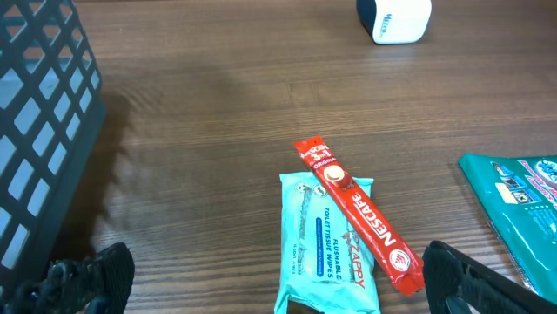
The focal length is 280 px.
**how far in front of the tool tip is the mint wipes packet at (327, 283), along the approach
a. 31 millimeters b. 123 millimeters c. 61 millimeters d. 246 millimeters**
c

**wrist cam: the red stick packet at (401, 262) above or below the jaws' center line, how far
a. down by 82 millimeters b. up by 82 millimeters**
a

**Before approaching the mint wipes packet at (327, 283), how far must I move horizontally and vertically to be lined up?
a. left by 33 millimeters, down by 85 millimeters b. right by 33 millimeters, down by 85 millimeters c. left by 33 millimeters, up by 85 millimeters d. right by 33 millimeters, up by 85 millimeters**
b

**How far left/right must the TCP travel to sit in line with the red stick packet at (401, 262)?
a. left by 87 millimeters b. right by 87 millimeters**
b

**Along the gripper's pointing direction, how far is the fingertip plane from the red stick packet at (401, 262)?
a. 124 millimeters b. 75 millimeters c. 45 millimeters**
b

